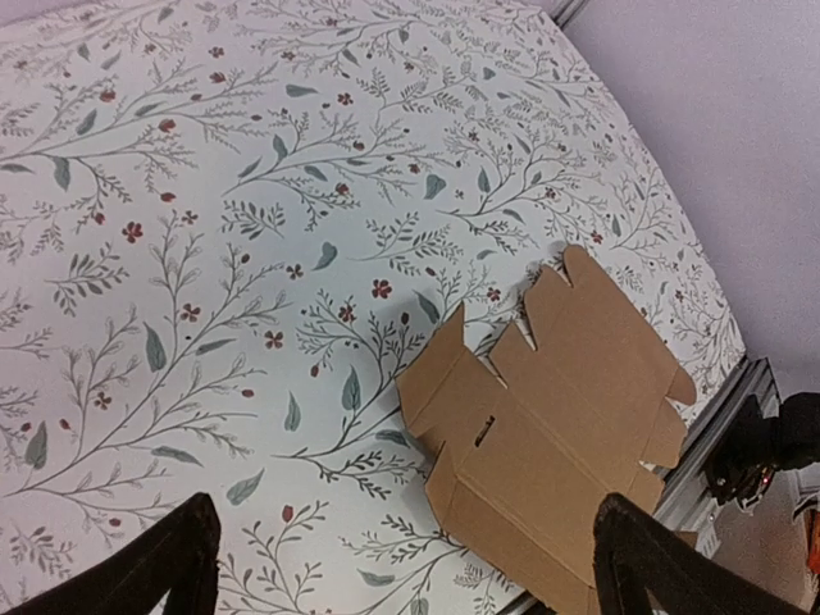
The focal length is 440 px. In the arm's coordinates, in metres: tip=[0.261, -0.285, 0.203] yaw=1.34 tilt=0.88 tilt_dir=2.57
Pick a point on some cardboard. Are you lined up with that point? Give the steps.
Cardboard: pixel (531, 445)
Spot straight below the gripper: (289, 484)
Offset right in the image ≈ 0.193 m
Offset up in the image ≈ 0.031 m
Image right, in the arm's axes = (cos(yaw), sin(yaw)) = (cos(1.34), sin(1.34)) = (0.229, 0.973)
Image up, in the arm's axes = (-sin(yaw), cos(yaw)) = (-0.973, 0.229)
Move = offset right * image right + offset up * image up = 0.193 * (0.229, 0.973) + 0.031 * (-0.973, 0.229) = (0.014, 0.195) m
Goal = tip + move = (0.261, -0.285) + (0.014, 0.195) = (0.275, -0.090) m
Distance to move = sqrt(0.014^2 + 0.195^2) = 0.196 m
Lined up (within 0.02 m)? 0.196 >= 0.02, so no
